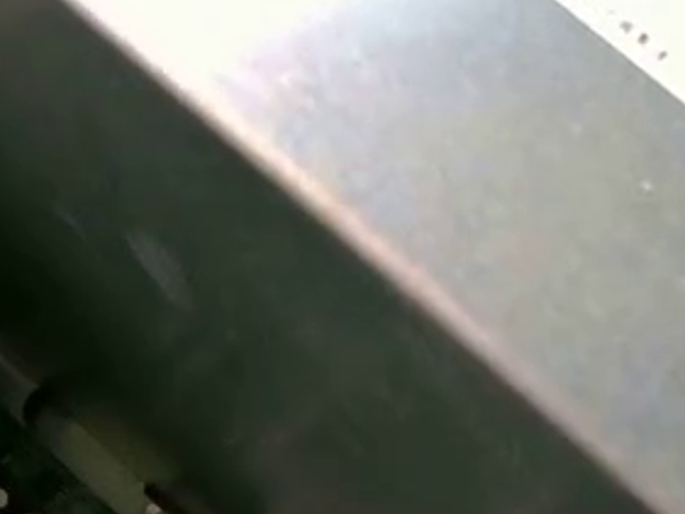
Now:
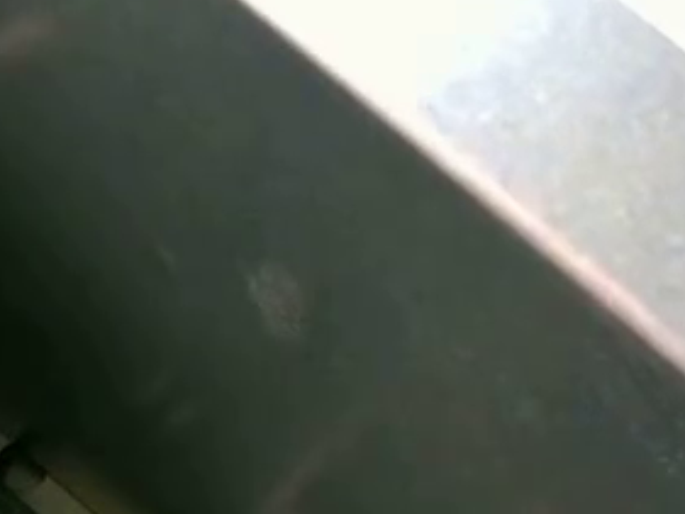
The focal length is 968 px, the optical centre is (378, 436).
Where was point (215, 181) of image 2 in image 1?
[75, 147]
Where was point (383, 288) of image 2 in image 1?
[232, 262]
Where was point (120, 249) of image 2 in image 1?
[38, 211]
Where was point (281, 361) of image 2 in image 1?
[189, 328]
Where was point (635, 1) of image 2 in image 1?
out of view
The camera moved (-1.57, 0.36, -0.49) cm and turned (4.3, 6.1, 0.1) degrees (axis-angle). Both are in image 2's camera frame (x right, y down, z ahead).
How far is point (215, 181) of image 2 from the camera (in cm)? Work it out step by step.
Match in image 1: (75, 147)
Lens distortion: small
Without the rotation = (75, 147) rotated by (-4.3, -6.1, -0.1) degrees = (-36, 215)
Parallax in x = -36 - 215 = -251 px
Pixels from centre = -36 - 378 = -414 px
Depth = (focal length * move right - pixels from centre * move ahead) / parallax = (968 * (-1.57) - (-414) * (-0.49)) / (-251) = (-1519.76 - 202.86) / (-251) = -1722.62 / (-251) = 6.9 cm
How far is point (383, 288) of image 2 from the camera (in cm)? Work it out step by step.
Match in image 1: (232, 262)
Lens distortion: small
Without the rotation = (232, 262) rotated by (-4.3, -6.1, -0.1) degrees = (126, 334)
Parallax in x = 126 - 383 = -257 px
Pixels from centre = 126 - 378 = -252 px
Depth = (focal length * move right - pixels from centre * move ahead) / parallax = (968 * (-1.57) - (-252) * (-0.49)) / (-257) = (-1519.76 - 123.48) / (-257) = -1643.24 / (-257) = 6.4 cm
